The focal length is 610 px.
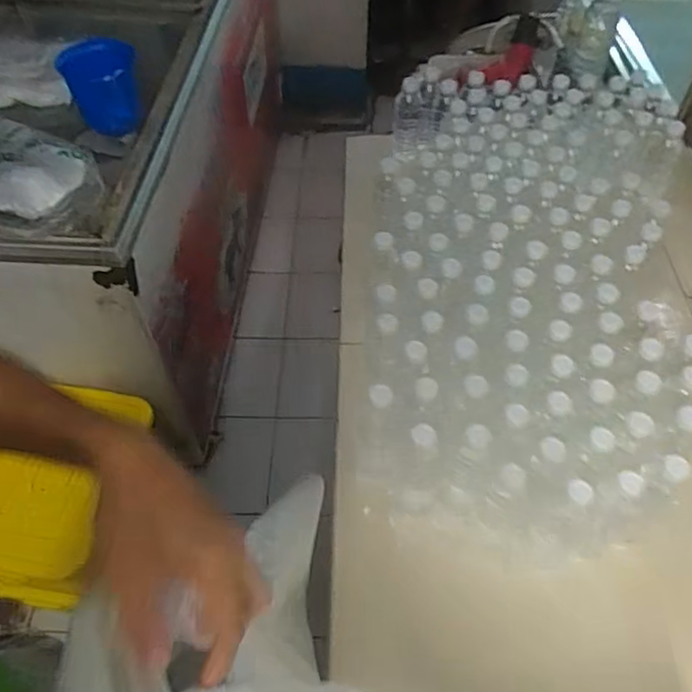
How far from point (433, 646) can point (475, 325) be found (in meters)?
0.492

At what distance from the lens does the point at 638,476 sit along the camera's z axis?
0.670m

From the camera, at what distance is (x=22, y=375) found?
1.438 feet

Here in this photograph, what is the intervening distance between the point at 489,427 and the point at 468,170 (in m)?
0.539

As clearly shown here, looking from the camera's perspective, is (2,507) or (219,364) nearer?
(2,507)

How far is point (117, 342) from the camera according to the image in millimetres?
1238

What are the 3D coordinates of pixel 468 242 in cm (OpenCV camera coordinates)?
(18.7, -15.9, 94.0)

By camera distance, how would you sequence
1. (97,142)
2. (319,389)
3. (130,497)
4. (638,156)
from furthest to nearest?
(319,389) → (97,142) → (638,156) → (130,497)

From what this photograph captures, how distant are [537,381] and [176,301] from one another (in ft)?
2.843

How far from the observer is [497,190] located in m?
1.007

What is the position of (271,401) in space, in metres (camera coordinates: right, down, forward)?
(-0.241, 0.179, 1.982)

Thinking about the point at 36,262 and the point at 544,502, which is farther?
the point at 36,262

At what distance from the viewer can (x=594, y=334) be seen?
802mm

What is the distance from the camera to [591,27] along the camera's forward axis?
156.4 cm

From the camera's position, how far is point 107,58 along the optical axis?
47.98 inches

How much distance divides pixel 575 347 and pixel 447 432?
0.669 ft

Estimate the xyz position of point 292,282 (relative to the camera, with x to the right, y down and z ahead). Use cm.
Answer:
(-19.9, -23.7, 227.3)

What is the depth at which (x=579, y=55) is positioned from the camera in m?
1.577

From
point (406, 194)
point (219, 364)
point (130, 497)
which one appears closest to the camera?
point (130, 497)

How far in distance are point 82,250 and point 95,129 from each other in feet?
1.177

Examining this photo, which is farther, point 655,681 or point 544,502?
point 655,681

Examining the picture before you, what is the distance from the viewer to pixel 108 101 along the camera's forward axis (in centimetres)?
123.8

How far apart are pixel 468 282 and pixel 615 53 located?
3.795 feet
